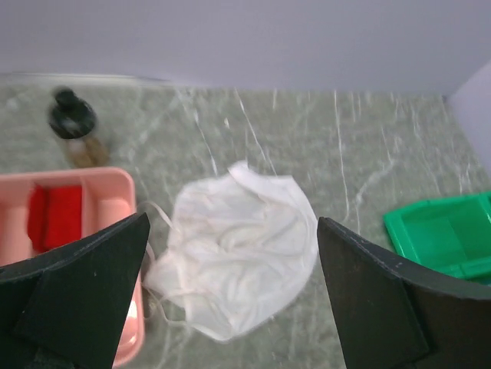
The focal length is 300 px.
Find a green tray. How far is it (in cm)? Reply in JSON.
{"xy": [440, 234], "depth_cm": 58.0}
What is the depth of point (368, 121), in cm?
67.9
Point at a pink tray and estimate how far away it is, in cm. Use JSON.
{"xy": [108, 187], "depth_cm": 43.1}
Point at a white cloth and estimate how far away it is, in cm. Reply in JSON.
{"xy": [238, 260], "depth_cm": 43.7}
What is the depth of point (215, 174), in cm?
52.9
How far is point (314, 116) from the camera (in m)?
0.648
